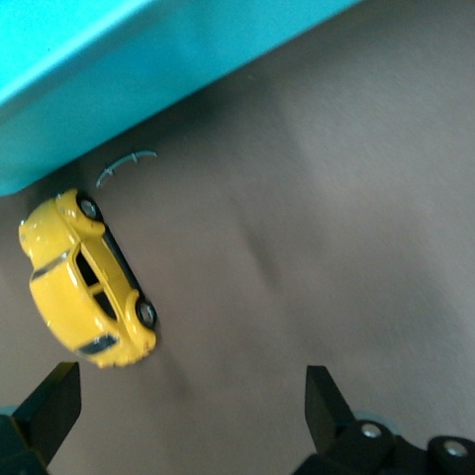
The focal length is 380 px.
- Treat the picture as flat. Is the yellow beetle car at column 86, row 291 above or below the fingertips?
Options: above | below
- above
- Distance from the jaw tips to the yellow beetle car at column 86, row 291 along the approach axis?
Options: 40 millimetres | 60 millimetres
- 40 millimetres
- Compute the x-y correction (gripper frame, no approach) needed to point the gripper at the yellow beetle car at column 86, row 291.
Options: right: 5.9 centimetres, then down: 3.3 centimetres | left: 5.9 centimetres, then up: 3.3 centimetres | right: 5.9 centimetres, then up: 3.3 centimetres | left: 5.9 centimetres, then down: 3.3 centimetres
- left: 5.9 centimetres, then up: 3.3 centimetres
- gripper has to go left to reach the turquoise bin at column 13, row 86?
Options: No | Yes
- Yes
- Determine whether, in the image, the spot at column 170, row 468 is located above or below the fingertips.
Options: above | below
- below
